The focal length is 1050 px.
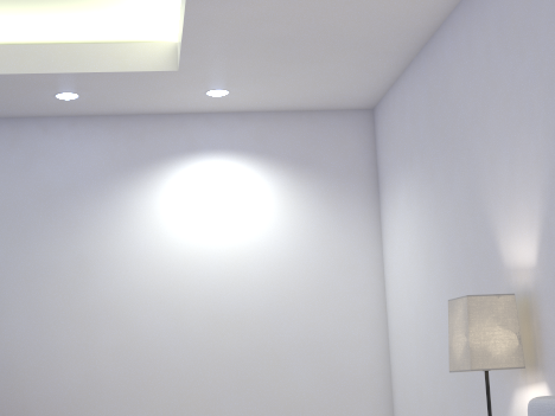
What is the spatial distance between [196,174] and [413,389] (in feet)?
5.74

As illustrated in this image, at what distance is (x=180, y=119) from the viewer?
616cm

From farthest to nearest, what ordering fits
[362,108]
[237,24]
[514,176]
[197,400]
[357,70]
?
[362,108] > [197,400] > [357,70] > [237,24] > [514,176]

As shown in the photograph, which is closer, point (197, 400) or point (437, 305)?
point (437, 305)

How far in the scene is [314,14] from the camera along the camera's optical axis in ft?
15.3

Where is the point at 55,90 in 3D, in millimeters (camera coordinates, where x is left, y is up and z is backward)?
(1175, 619, -5554)

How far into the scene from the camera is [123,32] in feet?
17.8

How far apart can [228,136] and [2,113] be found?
1.29 metres

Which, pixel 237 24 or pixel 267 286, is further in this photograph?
pixel 267 286

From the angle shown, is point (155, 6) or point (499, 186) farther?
point (155, 6)

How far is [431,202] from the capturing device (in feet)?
16.8

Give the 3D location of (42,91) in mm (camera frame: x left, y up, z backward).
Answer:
(1247, 614, -5563)

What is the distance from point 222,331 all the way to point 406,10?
2.22m

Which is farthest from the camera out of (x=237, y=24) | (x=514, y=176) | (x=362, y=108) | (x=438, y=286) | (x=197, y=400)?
(x=362, y=108)

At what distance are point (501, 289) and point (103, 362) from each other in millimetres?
2569

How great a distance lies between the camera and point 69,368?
19.1 feet

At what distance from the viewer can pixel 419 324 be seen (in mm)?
5406

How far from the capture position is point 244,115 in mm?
6207

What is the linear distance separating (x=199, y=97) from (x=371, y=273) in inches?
56.1

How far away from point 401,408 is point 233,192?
156 cm

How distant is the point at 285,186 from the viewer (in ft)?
20.2

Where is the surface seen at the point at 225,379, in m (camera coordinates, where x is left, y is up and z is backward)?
(0.29, -0.98, -5.92)

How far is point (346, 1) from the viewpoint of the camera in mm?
4523
